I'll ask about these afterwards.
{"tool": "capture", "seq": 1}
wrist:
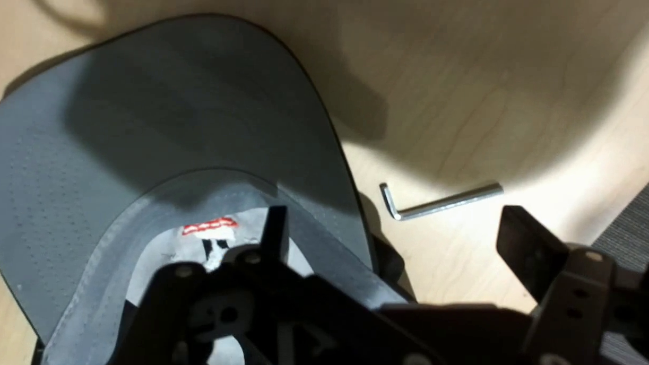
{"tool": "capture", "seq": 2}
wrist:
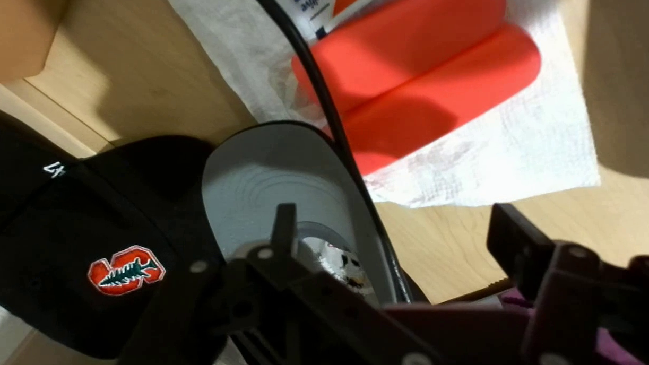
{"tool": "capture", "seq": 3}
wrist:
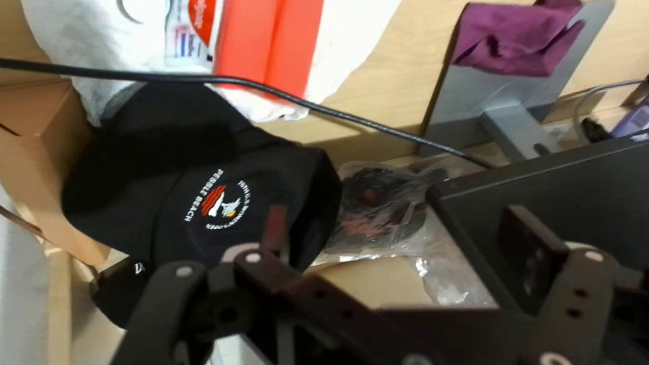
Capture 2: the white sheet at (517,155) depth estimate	23.3 cm
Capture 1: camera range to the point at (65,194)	18.8 cm
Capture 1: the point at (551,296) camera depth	9.2 cm
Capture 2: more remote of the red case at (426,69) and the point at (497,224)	the red case at (426,69)
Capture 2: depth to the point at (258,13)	21.2 cm
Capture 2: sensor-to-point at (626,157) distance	22.7 cm
